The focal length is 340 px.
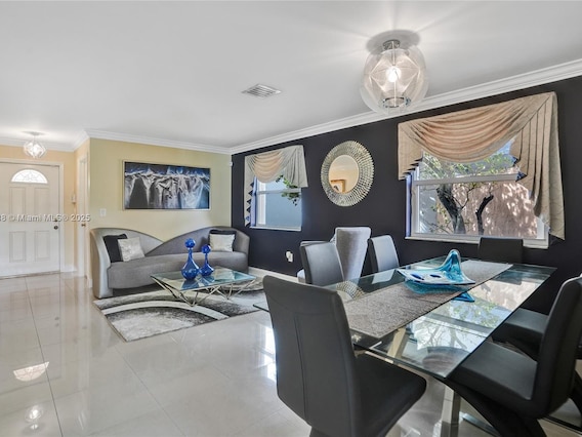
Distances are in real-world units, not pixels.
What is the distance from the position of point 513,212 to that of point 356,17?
7.48 ft

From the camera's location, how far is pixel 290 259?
204 inches

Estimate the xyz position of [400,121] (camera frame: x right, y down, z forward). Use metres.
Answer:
(1.22, -1.08, 3.76)

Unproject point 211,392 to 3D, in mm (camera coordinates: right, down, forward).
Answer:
(-514, 1122, 2162)

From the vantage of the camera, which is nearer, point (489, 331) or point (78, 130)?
point (489, 331)

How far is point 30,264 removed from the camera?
578cm

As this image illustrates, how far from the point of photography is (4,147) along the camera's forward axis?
546 cm

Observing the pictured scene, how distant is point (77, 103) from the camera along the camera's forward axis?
11.7 feet

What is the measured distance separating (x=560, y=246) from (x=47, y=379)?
401cm

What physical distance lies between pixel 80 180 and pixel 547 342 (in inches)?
254

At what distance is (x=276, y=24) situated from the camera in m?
2.05

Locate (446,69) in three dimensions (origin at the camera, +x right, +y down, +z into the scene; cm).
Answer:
(125, -121, 273)

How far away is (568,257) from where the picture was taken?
2.73 meters

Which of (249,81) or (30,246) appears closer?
(249,81)

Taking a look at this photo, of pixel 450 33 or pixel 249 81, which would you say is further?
pixel 249 81

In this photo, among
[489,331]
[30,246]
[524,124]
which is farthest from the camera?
[30,246]

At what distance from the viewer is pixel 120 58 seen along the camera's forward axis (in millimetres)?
2502

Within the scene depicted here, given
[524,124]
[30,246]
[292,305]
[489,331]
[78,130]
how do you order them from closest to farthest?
[292,305] → [489,331] → [524,124] → [78,130] → [30,246]

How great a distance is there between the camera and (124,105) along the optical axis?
3618mm

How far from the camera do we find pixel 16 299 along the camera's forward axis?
426 cm

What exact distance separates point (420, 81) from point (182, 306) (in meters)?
3.36

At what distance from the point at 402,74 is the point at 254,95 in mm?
1693

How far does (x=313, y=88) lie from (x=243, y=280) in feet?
7.56
